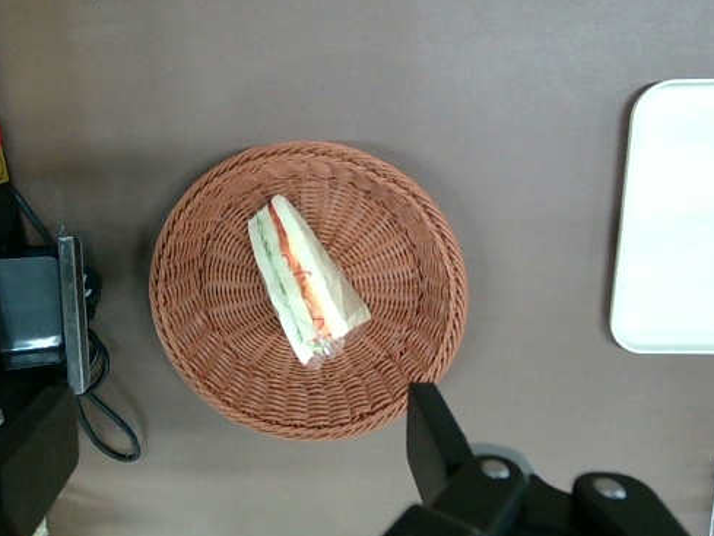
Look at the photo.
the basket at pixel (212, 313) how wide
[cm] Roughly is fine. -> 29 cm
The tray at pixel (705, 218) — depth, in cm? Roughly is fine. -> 53 cm
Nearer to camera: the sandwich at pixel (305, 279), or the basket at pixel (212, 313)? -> The sandwich
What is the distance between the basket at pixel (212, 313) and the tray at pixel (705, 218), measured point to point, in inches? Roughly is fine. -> 19 in
